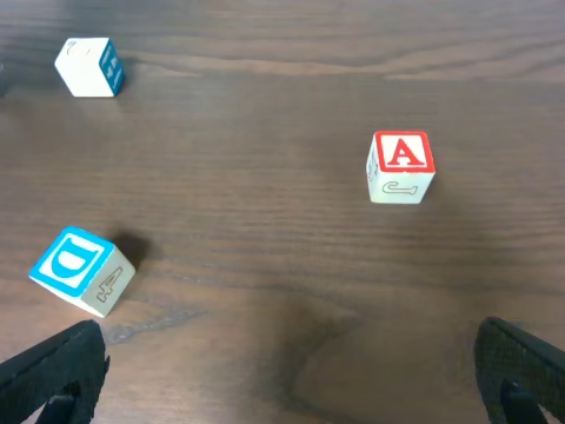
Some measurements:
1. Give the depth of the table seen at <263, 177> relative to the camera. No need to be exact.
9 in or so.
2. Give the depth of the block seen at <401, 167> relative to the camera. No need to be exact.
8 in or so.
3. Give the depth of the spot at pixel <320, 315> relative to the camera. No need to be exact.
8 in or so.
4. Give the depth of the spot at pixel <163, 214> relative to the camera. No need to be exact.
9 in or so.
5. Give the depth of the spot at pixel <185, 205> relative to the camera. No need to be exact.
9 in or so.
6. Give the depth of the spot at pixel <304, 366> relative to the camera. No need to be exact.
7 in or so.
